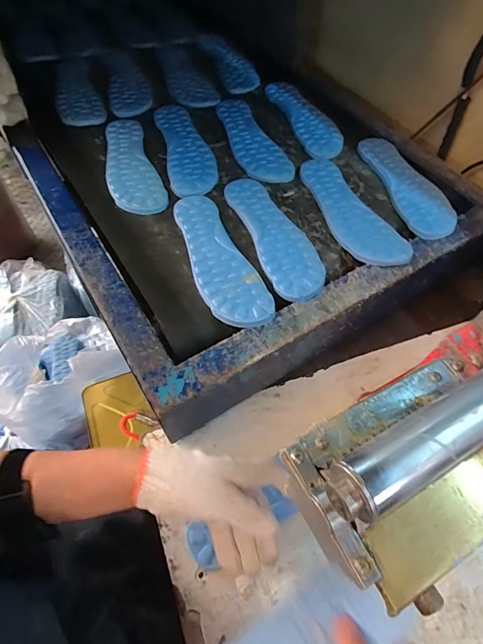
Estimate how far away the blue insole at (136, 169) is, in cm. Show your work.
Edge pixels: (111, 122), (147, 215)
True span ~ 15.9 cm
Span in pixels = sqrt((147 - 111)**2 + (215 - 122)**2) = 100 px
Focal length ~ 390 px
Depth = focal length * true span / span in pixels = 390 * 15.9 / 100 = 62.0 cm
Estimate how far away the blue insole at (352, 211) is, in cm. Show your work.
Edge pixels: (304, 162), (401, 265)
True span ~ 21.2 cm
Span in pixels = sqrt((401 - 304)**2 + (265 - 162)**2) = 141 px
Depth = focal length * true span / span in pixels = 390 * 21.2 / 141 = 58.6 cm
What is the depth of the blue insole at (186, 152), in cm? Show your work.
Edge pixels: (176, 105), (198, 195)
True span ~ 15.8 cm
Span in pixels = sqrt((198 - 176)**2 + (195 - 105)**2) = 93 px
Depth = focal length * true span / span in pixels = 390 * 15.8 / 93 = 66.3 cm
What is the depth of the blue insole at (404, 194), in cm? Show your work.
Edge pixels: (371, 138), (444, 238)
True span ~ 19.8 cm
Span in pixels = sqrt((444 - 371)**2 + (238 - 138)**2) = 124 px
Depth = focal length * true span / span in pixels = 390 * 19.8 / 124 = 62.3 cm
